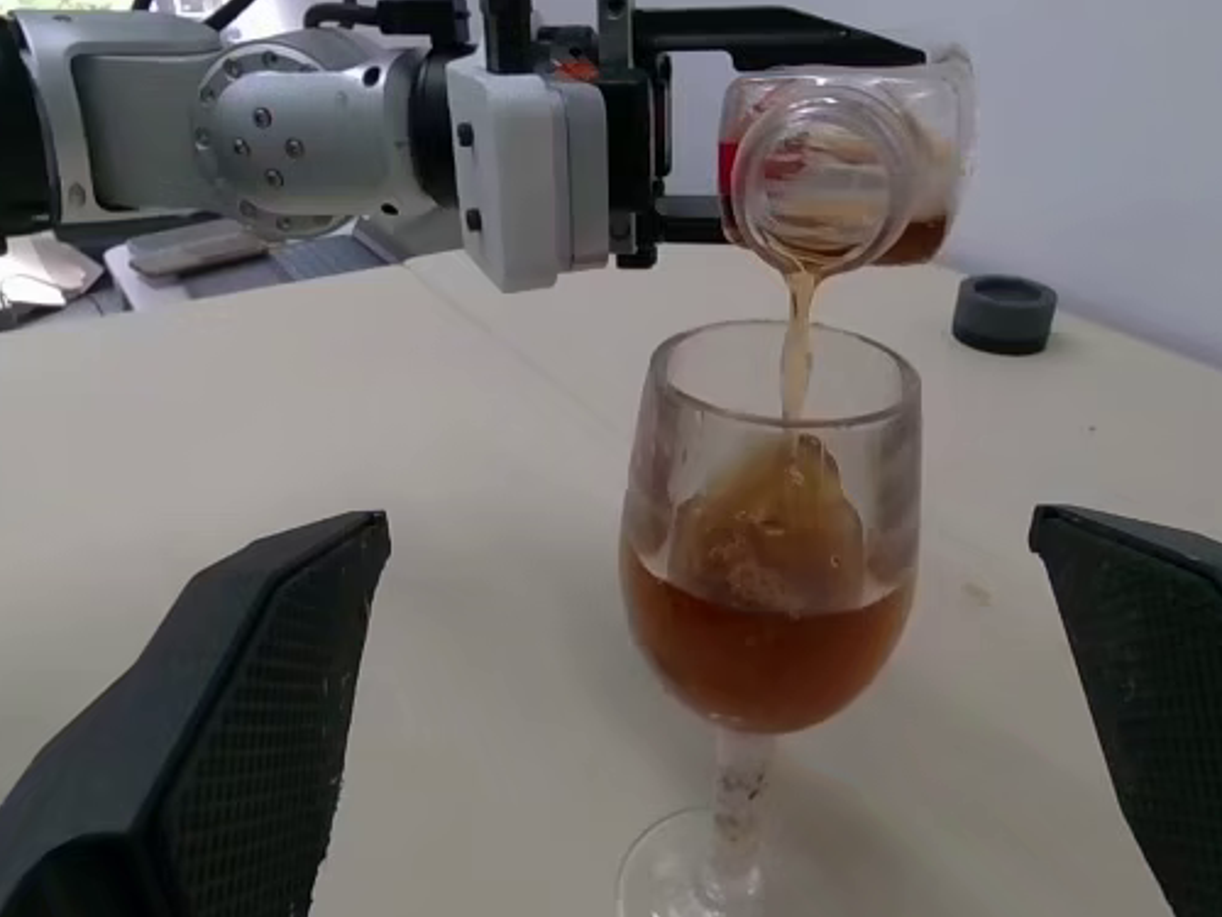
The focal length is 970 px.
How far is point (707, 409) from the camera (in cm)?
19.2
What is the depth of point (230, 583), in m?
0.077
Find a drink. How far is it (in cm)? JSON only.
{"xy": [773, 641], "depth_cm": 19.8}
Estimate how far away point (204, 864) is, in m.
0.062
